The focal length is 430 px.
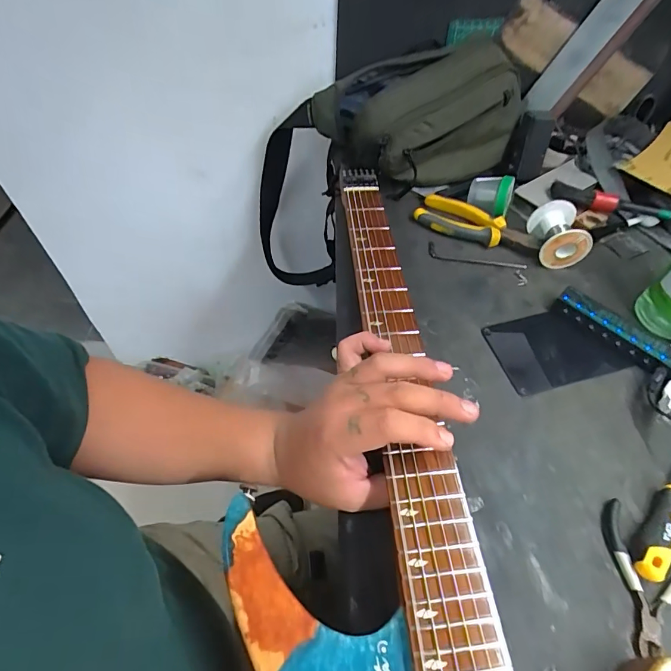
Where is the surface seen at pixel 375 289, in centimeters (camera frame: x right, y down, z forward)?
(3.8, -4.4, 41.6)

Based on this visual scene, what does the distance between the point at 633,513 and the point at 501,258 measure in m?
0.288

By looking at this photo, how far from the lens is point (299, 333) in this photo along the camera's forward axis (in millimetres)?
990

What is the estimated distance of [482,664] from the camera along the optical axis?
244 millimetres

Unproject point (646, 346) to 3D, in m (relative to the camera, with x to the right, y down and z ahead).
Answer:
(0.298, 0.011, 0.415)

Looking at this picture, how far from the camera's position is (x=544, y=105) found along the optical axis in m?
0.570

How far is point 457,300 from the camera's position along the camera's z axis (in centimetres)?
47.0

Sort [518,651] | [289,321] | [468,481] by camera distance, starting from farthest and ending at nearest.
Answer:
[289,321], [468,481], [518,651]

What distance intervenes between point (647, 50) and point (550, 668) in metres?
0.698

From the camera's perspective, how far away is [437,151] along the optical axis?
541 millimetres

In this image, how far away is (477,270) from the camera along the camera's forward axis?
1.638ft

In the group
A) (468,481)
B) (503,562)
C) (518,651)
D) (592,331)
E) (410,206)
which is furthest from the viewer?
(410,206)

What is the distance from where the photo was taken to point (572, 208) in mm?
500

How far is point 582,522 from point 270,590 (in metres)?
0.246

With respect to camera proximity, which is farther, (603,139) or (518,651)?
(603,139)

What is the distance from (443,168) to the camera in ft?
1.886

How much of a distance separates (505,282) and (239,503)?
0.367m

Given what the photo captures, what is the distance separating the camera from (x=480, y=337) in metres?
0.442

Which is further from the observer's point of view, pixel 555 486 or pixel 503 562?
pixel 555 486

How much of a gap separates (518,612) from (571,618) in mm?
36

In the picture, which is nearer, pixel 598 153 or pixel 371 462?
pixel 371 462

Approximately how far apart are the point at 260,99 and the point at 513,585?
0.809 meters

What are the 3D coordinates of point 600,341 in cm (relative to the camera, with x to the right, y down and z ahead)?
(26.6, 0.6, 43.4)
